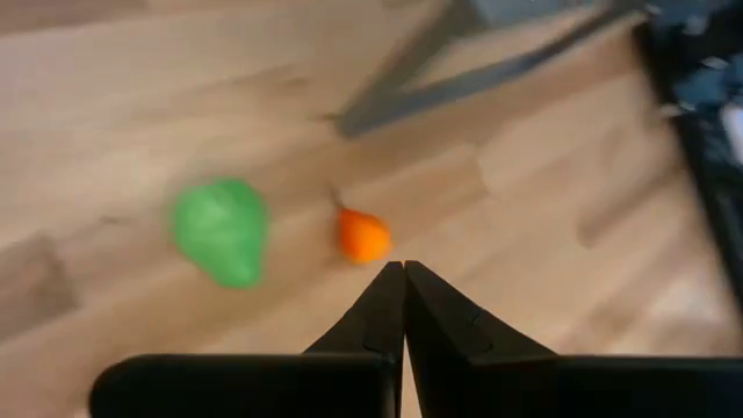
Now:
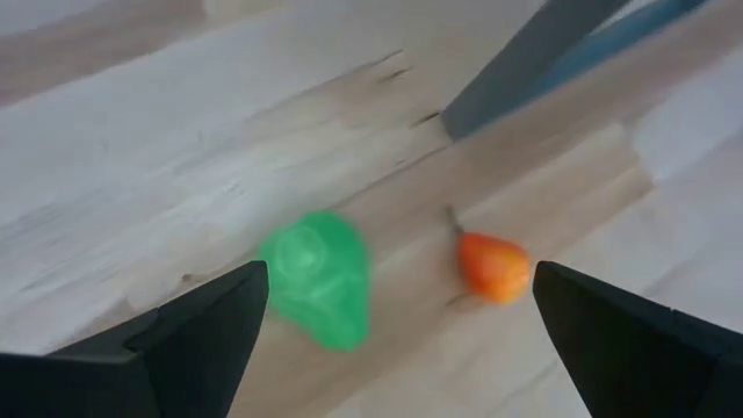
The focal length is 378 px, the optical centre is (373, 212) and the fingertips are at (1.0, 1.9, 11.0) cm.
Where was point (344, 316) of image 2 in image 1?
[242, 260]
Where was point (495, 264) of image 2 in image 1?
[365, 235]
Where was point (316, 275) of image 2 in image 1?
[223, 226]
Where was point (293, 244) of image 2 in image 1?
[205, 200]
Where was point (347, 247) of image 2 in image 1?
[251, 208]
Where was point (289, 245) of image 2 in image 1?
[202, 200]
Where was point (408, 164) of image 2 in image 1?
[305, 150]
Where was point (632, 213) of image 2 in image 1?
[470, 211]
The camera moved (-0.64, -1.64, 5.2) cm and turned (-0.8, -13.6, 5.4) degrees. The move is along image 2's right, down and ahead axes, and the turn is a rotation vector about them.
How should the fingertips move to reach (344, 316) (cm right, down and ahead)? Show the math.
In image 1: (242, 260)
Lens distortion: small
Corrected for the turn = (242, 260) rotated by (0.8, 13.6, -5.4) degrees = (341, 260)
Shift in y = 260 - 316 = -56 px
Pixels from centre = 260 - 212 = 48 px
Depth = (focal length * move down - pixels from centre * move ahead) / shift = (378 * (-1.64) - 48 * 5.2) / (-56) = (-619.92 - 249.6) / (-56) = -869.52 / (-56) = 15.5 cm
Right of the camera = (x - centre x) * depth / focal length = (344 - 373) * 15.5 / 378 = -1.2 cm
Down from the camera = (y - centre y) * depth / focal length = (316 - 212) * 15.5 / 378 = 4.3 cm
Offset = (right, down, depth) - fingertips = (-1.2, 4.3, 15.5) - (1.0, 1.9, 11.0) = (-2.2, 2.4, 4.5) cm
Is that point where the fingertips would close? no
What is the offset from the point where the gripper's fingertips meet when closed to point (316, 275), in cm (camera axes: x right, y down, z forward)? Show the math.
In image 1: (223, 226)
Lens distortion: small
Corrected for the turn = (223, 226) rotated by (0.8, 13.6, -5.4) degrees = (321, 229)
Shift in y = 229 - 275 = -46 px
Pixels from centre = 229 - 212 = 17 px
Depth = (focal length * move down - pixels from centre * move ahead) / shift = (378 * (-1.64) - 17 * 5.2) / (-46) = (-619.92 - 88.4) / (-46) = -708.32 / (-46) = 15.4 cm
Right of the camera = (x - centre x) * depth / focal length = (316 - 373) * 15.4 / 378 = -2.3 cm
Down from the camera = (y - centre y) * depth / focal length = (275 - 212) * 15.4 / 378 = 2.6 cm
Offset = (right, down, depth) - fingertips = (-2.3, 2.6, 15.4) - (1.0, 1.9, 11.0) = (-3.3, 0.7, 4.4) cm
Is that point where the fingertips would close? no
